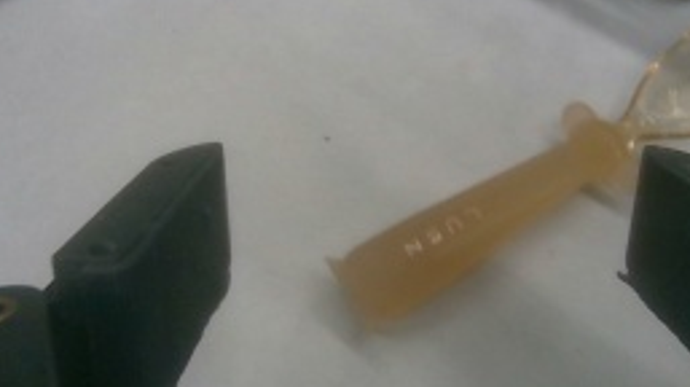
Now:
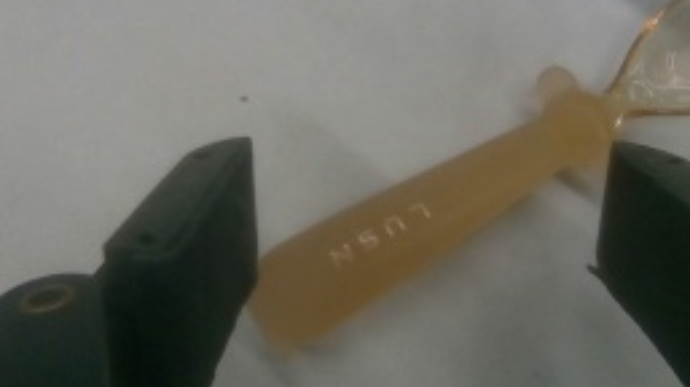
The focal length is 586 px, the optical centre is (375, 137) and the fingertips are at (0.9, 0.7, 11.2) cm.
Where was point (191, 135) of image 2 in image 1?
[285, 168]
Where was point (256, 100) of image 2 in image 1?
[336, 140]
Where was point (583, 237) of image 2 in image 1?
[611, 246]
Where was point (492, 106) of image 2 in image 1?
[525, 136]
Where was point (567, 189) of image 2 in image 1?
[592, 200]
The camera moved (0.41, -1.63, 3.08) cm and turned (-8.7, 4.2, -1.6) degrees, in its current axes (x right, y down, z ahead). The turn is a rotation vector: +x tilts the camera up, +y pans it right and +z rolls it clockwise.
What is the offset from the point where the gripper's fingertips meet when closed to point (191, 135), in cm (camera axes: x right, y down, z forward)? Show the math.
Match in image 1: (285, 168)
Lens distortion: small
With the camera's turn undone = (285, 168) rotated by (8.7, -4.2, 1.6) degrees = (240, 75)
Shift in y = 75 - 135 = -60 px
Pixels from centre = 75 - 137 = -62 px
Depth = (focal length * move down - pixels from centre * move ahead) / shift = (586 * (-1.63) - (-62) * 3.08) / (-60) = (-955.18 - (-190.96)) / (-60) = -764.22 / (-60) = 12.7 cm
Right of the camera = (x - centre x) * depth / focal length = (191 - 375) * 12.7 / 586 = -4.0 cm
Down from the camera = (y - centre y) * depth / focal length = (135 - 137) * 12.7 / 586 = 0.0 cm
From the fingertips = (right, down, depth) - fingertips = (-4.0, 0.0, 12.7) - (0.9, 0.7, 11.2) = (-4.9, -0.7, 1.5) cm
Between the fingers? no
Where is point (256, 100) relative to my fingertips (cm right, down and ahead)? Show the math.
Match in image 1: (336, 140)
Lens distortion: small
With the camera's turn undone = (336, 140) rotated by (8.7, -4.2, 1.6) degrees = (293, 48)
Shift in y = 48 - 100 = -52 px
Pixels from centre = 48 - 137 = -89 px
Depth = (focal length * move down - pixels from centre * move ahead) / shift = (586 * (-1.63) - (-89) * 3.08) / (-52) = (-955.18 - (-274.12)) / (-52) = -681.06 / (-52) = 13.1 cm
Right of the camera = (x - centre x) * depth / focal length = (256 - 375) * 13.1 / 586 = -2.7 cm
Down from the camera = (y - centre y) * depth / focal length = (100 - 137) * 13.1 / 586 = -0.8 cm
From the fingertips = (right, down, depth) - fingertips = (-2.7, -0.8, 13.1) - (0.9, 0.7, 11.2) = (-3.6, -1.5, 1.9) cm
Between the fingers? no
